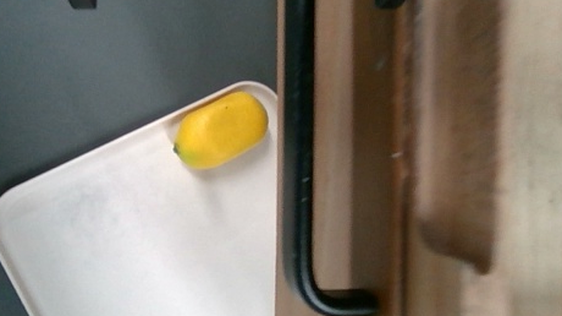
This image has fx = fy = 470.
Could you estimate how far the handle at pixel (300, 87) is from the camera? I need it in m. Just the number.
0.144
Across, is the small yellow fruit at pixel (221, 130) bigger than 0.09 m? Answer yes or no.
No.
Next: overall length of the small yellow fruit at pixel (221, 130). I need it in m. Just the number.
0.080
